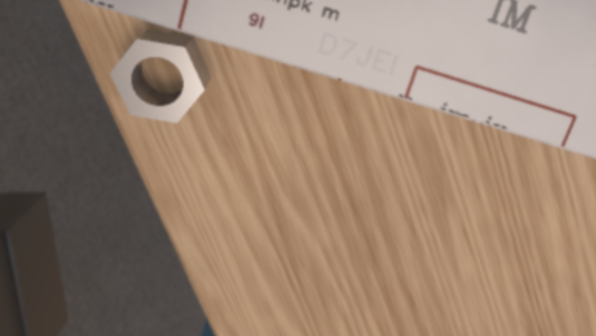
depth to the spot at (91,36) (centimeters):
29
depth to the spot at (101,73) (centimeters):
29
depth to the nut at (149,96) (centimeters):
29
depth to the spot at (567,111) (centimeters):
21
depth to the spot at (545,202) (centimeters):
30
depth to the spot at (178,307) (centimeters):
124
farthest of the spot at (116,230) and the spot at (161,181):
spot at (116,230)
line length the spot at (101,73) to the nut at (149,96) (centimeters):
2
